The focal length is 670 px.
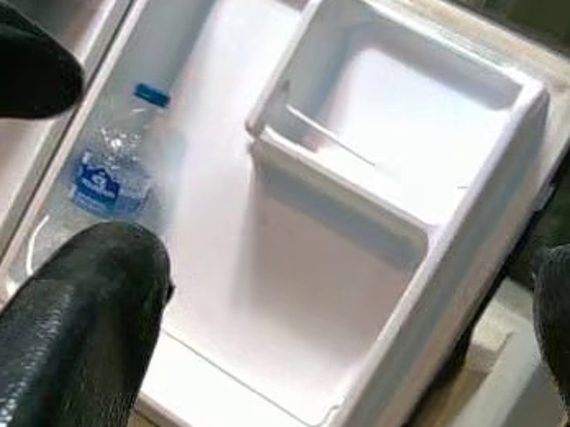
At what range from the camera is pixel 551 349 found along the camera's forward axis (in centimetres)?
9.6

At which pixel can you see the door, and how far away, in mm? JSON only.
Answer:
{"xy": [331, 242], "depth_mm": 507}

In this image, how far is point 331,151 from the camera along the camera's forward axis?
1.652 ft

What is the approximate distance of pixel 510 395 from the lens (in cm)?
85.7

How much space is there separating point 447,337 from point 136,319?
405mm

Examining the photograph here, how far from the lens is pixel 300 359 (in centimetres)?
51.2

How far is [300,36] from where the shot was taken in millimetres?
476

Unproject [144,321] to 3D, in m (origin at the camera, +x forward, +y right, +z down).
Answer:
(0.092, -0.019, 0.015)

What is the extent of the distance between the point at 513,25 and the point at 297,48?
15.7 centimetres

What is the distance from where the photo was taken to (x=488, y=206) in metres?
0.445

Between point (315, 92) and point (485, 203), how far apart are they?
0.156 meters

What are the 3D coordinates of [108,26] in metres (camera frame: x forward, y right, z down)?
(0.594, -0.158, -0.168)

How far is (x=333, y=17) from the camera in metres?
0.491

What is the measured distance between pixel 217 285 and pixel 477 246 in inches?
8.17

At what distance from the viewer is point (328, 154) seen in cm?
50.3
